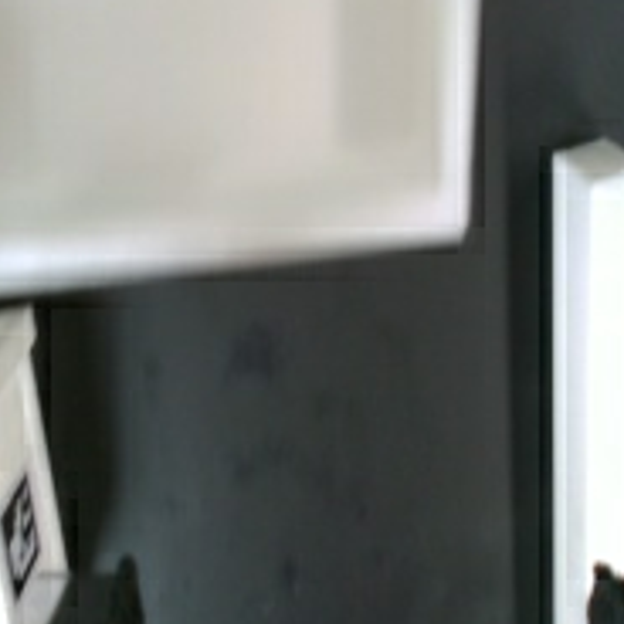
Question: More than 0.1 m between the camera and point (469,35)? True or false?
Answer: True.

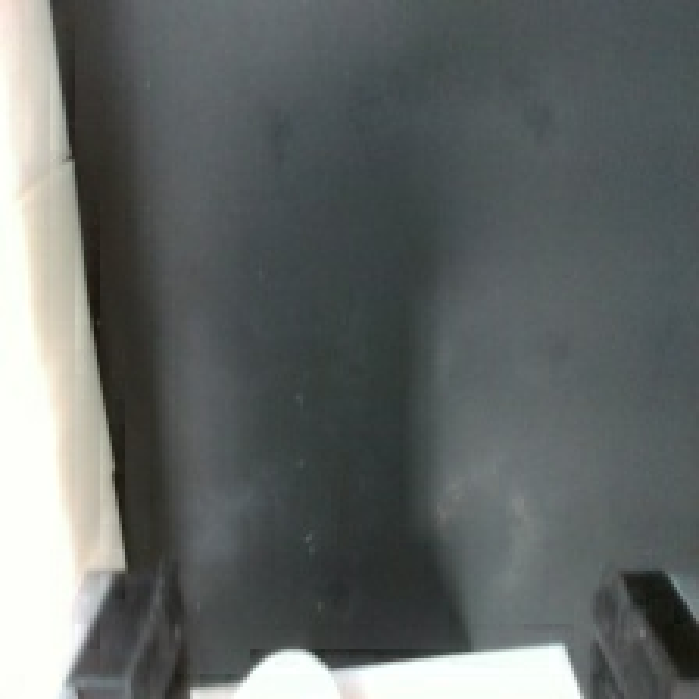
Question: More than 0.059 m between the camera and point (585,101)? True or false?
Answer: True.

